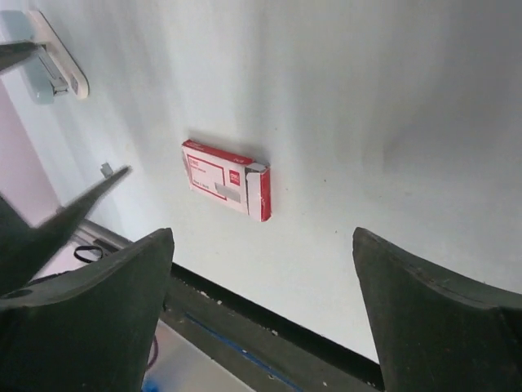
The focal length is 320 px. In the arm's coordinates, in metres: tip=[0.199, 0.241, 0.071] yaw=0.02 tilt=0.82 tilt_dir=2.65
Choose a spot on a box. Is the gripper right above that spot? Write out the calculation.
Box: at (229, 177)
Going straight down, the gripper lands at: (330, 190)
Error right in the picture ≈ -0.074 m
Error up in the picture ≈ -0.012 m (as if seen from straight overhead; perspective puts the point's pixel above the landing spot)
Picture right, in the arm's axes = (cos(yaw), sin(yaw)) = (cos(0.02), sin(0.02)) = (1.000, 0.020)
Picture up, in the arm's axes = (-sin(yaw), cos(yaw)) = (-0.020, 1.000)
Move = error right × picture right + error up × picture up = -0.074 × (1.000, 0.020) + (-0.012) × (-0.020, 1.000) = (-0.074, -0.013) m
Target = tip + move = (0.199, 0.241) + (-0.074, -0.013) = (0.125, 0.228) m
Length of the move = √((-0.074)² + (-0.013)²) = 0.075 m
Lined up (within 0.02 m)? 0.075 ≥ 0.02, so no
